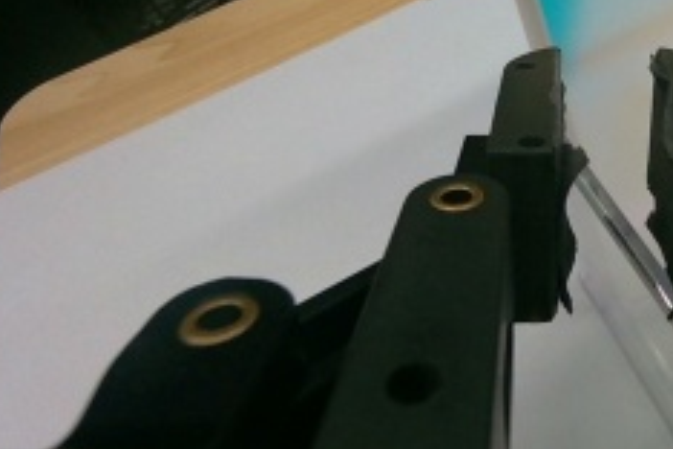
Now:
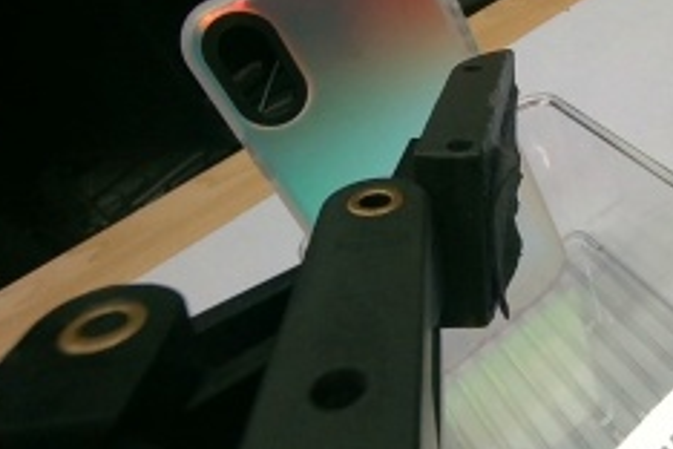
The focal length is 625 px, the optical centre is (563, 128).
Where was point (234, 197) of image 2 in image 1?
[336, 8]
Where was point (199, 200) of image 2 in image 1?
[292, 5]
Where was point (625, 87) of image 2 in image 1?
out of view
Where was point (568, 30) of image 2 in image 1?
out of view
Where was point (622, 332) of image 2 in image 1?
out of view
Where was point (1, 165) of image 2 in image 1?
out of view
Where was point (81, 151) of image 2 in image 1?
out of view
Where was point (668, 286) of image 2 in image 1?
out of view
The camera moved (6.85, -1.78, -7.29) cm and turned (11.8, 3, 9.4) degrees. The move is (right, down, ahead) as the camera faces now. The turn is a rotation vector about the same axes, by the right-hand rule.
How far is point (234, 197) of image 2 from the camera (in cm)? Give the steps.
Match in image 1: (336, 8)
Lens distortion: small
Without the rotation = (336, 8) rotated by (-11.8, -3, -9.4) degrees = (295, 178)
Shift in x = 295 - 234 = 61 px
Pixels from centre = 295 - 563 = -268 px
Depth = (focal length · move right - pixels from centre · move ahead) / shift = (625 · 6.85 - (-268) · (-7.29)) / 61 = (4281.25 - 1953.72) / 61 = 2327.53 / 61 = 38.2 cm
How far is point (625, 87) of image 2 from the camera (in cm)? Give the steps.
Match in image 1: out of view, so can't triangulate
Depth ≈ 34.4 cm
